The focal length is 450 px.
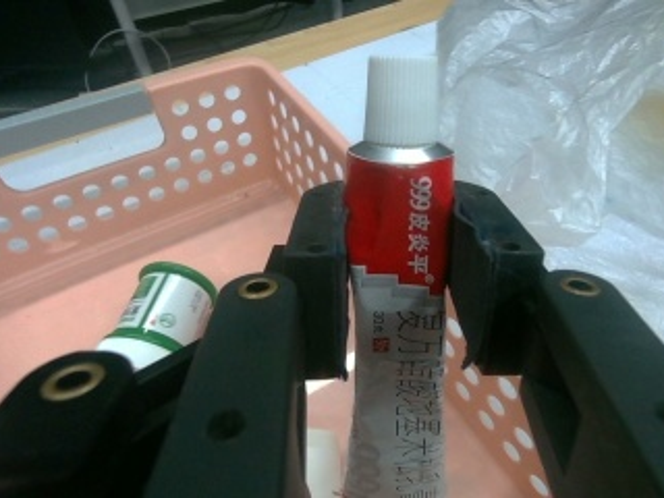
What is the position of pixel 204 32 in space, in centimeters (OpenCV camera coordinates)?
(-51.9, -89.3, 190.0)

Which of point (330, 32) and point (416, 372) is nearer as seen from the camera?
point (416, 372)

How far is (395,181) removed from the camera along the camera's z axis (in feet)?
0.262

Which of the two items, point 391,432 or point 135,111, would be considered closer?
point 391,432

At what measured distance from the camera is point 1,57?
149.4cm

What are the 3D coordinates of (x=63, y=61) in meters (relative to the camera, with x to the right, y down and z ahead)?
(-0.867, -0.611, 1.539)

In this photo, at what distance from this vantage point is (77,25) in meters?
1.473

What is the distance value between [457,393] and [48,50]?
5.783ft

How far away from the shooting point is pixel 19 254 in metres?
0.261

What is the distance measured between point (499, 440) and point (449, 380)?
0.104 feet

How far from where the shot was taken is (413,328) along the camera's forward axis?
0.100 metres

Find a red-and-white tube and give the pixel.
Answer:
[395, 233]

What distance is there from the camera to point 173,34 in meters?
1.899

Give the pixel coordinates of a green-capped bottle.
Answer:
(154,316)

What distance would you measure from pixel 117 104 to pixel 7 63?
1.643m

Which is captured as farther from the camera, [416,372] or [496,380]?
[496,380]

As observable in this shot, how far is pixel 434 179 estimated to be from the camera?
8.1 centimetres

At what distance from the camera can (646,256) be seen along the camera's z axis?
25.5 cm

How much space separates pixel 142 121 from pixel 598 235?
34.3cm
